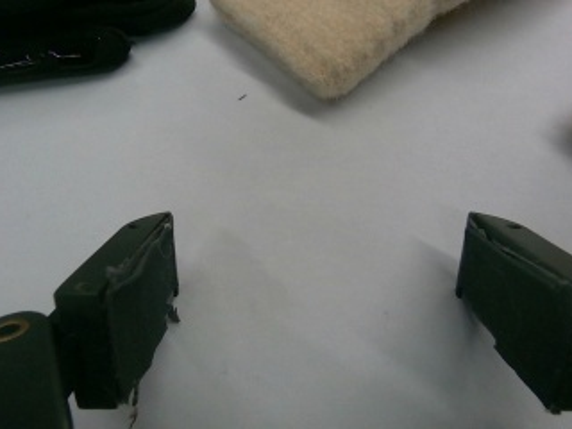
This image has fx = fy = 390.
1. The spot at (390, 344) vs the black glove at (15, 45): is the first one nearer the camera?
yes
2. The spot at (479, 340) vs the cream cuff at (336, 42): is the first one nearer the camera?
yes
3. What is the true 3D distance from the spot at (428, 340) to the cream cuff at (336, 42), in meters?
0.093 meters
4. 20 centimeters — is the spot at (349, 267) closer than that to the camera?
yes
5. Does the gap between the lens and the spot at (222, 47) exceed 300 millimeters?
no
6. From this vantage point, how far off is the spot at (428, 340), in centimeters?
9.9 centimeters
